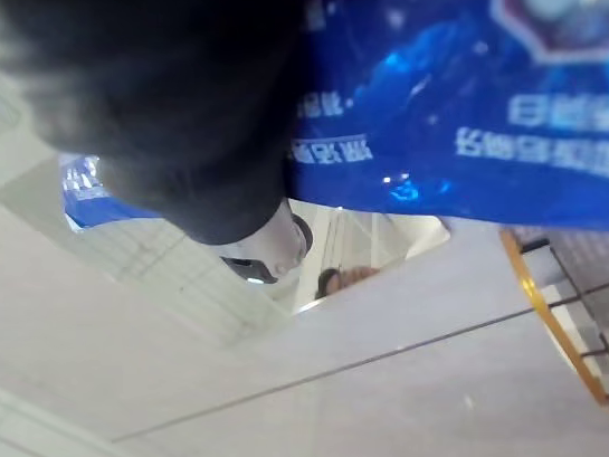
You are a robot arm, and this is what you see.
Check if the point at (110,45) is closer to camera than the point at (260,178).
Yes
